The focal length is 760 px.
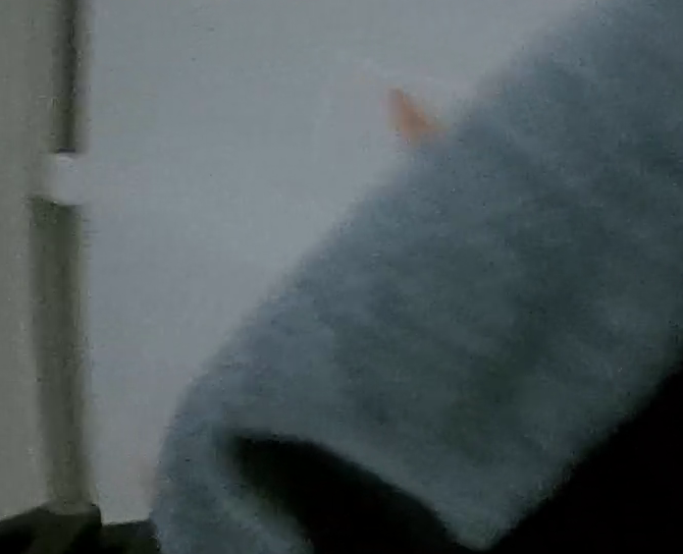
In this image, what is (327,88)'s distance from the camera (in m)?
0.39

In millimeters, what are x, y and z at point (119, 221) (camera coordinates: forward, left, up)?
(549, 166, 41)

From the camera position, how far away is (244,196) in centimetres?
44.7

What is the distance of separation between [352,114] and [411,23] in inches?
2.30

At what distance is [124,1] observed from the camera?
0.52m

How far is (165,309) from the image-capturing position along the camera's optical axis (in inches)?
20.37

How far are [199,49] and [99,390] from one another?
29.3cm

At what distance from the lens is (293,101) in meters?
0.41

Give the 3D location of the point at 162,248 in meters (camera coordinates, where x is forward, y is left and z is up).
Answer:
(0.513, 0.123, 0.019)

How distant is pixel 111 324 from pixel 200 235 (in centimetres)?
14.1

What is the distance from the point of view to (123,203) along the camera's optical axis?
54.4 centimetres

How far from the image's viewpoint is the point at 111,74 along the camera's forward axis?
54.0 centimetres

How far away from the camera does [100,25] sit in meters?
0.55

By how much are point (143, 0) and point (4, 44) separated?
0.706 ft

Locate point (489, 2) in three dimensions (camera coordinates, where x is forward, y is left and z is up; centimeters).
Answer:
(32.5, -6.8, 12.5)

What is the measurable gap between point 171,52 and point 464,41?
228mm

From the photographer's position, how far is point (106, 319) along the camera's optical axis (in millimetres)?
577
